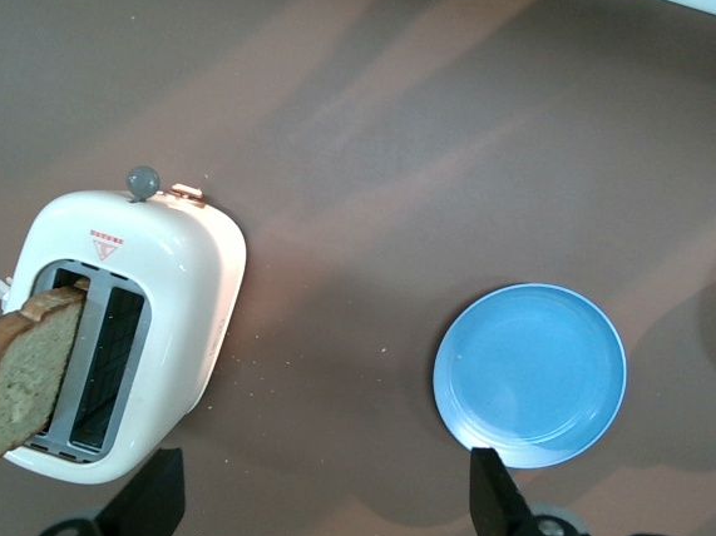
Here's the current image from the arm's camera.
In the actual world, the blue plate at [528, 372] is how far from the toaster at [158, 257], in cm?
about 38.8 cm
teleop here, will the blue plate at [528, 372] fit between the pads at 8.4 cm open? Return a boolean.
false
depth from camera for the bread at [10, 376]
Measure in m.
about 0.301 m
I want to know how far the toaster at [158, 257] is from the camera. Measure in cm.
about 34.5 cm
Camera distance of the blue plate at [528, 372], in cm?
about 52.2 cm
